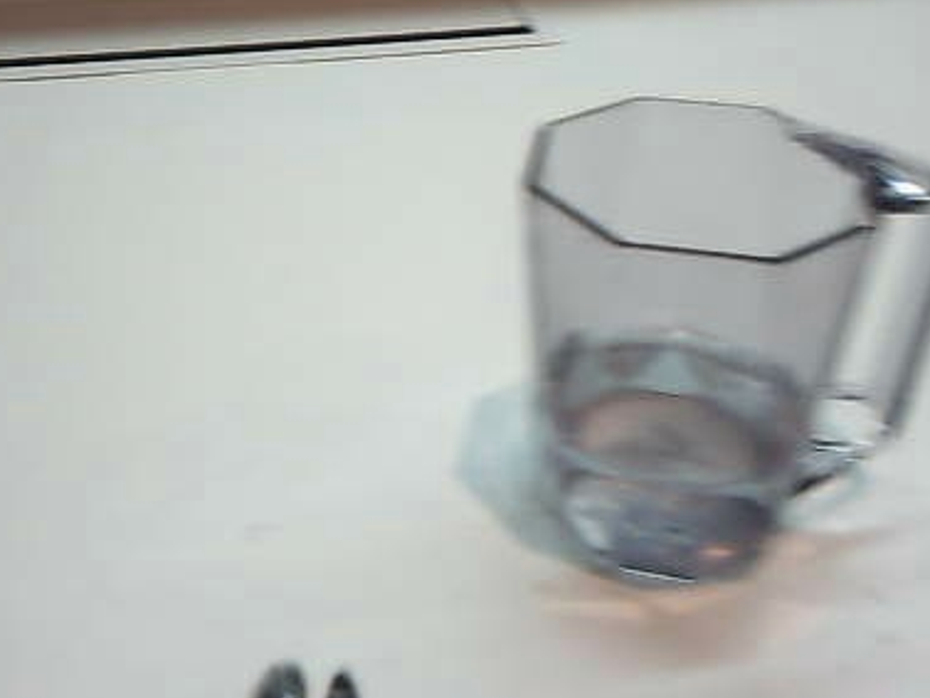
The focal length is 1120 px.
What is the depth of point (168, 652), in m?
0.271
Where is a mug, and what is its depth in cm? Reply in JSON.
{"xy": [738, 265], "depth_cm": 22.6}
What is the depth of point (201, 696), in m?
0.261
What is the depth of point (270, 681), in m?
0.264
